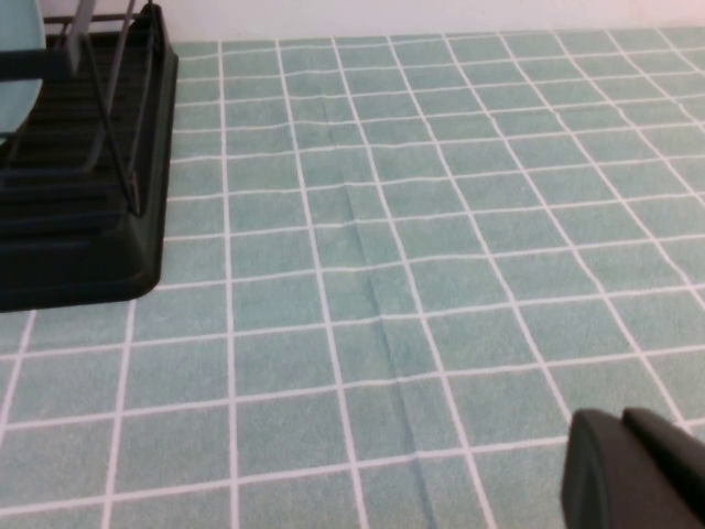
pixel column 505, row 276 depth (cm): 37.9
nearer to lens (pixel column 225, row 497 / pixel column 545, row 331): pixel column 225, row 497
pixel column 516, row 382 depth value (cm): 32.7
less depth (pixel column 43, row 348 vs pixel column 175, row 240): pixel column 43, row 348
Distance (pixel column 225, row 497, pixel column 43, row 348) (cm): 12.6
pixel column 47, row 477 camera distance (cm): 28.6
